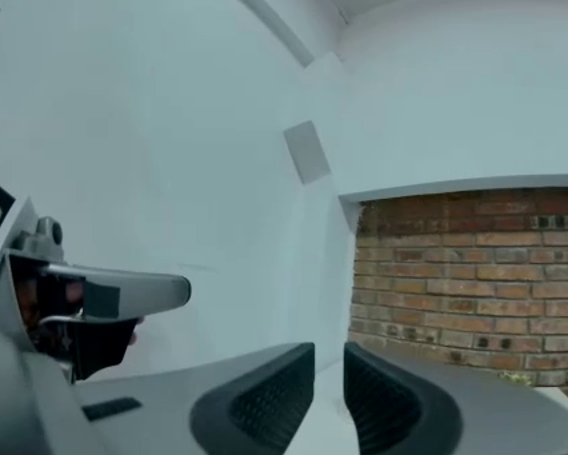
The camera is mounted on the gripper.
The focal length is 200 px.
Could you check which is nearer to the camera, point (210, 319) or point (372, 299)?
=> Point (210, 319).
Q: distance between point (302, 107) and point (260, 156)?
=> ~30.4 cm.
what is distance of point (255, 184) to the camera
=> ~69.2 cm.
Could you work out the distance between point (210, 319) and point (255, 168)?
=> ~49.6 cm.
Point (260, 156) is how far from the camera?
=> ~71.6 cm.
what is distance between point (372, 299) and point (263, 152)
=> ~68.9 cm.
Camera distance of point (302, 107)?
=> ~79.1 cm.
